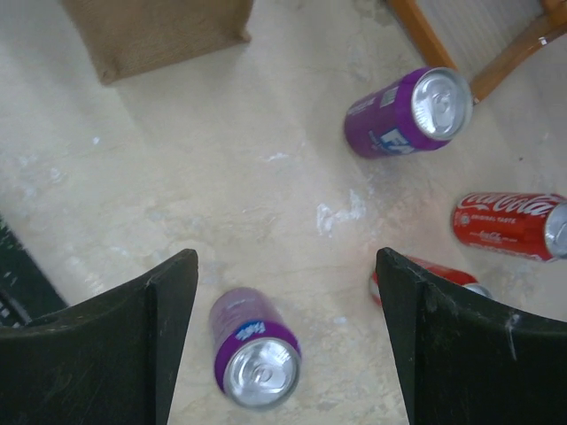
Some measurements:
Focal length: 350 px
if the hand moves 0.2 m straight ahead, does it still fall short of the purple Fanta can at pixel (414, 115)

No

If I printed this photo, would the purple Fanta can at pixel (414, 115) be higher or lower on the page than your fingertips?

Higher

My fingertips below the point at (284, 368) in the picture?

No

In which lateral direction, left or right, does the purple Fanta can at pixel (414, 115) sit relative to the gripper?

right

